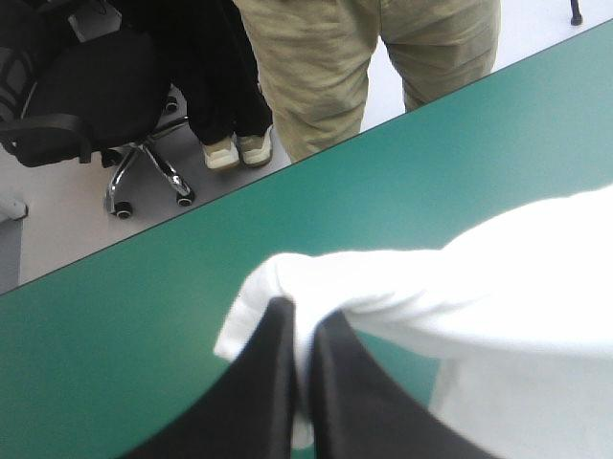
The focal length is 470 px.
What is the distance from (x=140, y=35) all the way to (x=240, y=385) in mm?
1381

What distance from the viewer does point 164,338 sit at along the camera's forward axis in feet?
1.398

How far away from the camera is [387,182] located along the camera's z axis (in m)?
0.431

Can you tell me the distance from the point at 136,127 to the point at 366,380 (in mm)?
1182

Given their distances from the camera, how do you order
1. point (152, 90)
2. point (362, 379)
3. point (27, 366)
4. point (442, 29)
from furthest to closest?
1. point (152, 90)
2. point (442, 29)
3. point (27, 366)
4. point (362, 379)

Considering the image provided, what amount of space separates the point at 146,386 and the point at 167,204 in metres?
1.526

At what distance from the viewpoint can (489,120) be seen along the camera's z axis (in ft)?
1.400

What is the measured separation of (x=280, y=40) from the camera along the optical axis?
2.012 ft

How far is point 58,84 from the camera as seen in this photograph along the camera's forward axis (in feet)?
3.955

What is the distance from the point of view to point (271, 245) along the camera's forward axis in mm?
439

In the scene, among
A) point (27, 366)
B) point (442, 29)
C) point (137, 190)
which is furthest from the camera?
point (137, 190)

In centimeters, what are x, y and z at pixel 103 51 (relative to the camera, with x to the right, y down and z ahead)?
(-52.2, -40.8, 125.6)

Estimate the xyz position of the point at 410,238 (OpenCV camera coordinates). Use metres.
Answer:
(0.090, 0.027, 0.395)

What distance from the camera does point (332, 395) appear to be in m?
0.075

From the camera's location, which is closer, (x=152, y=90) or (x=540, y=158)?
(x=540, y=158)

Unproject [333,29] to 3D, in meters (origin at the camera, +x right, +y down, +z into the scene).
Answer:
(0.040, -0.226, 0.605)

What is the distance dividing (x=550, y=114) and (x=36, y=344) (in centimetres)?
52.6

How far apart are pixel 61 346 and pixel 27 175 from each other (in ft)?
6.921

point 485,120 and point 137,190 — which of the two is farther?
point 137,190

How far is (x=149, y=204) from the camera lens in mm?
1904

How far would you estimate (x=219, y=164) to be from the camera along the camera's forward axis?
5.505 ft

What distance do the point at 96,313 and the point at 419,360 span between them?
0.312m

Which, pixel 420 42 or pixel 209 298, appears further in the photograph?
pixel 420 42
